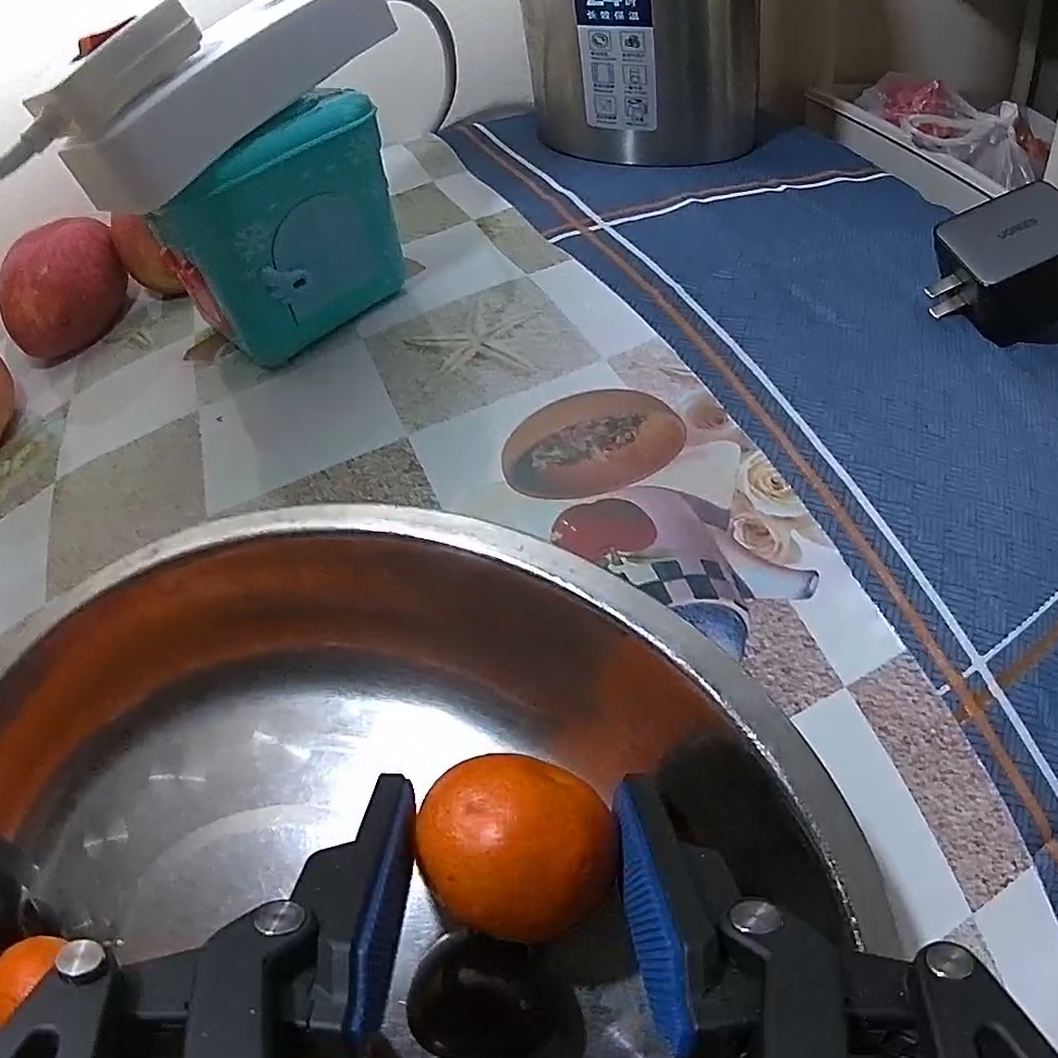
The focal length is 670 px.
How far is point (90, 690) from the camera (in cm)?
14.6
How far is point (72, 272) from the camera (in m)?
0.233
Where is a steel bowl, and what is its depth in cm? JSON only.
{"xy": [199, 720], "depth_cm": 15.4}
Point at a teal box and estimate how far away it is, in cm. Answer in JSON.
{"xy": [284, 229], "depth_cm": 18.0}
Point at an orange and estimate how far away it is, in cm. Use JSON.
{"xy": [514, 838], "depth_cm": 9.9}
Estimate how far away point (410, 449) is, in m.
0.190
